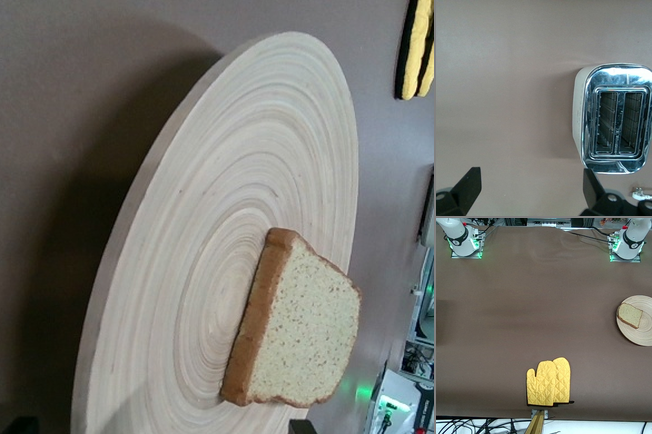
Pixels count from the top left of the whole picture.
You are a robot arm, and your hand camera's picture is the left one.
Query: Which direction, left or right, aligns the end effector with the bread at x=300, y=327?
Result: right
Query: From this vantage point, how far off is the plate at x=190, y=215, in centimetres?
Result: 19.3
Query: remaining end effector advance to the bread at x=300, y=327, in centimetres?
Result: 14.0
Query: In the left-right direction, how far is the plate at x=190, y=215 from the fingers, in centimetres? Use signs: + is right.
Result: 0.9
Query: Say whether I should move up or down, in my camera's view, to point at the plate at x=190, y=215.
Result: up
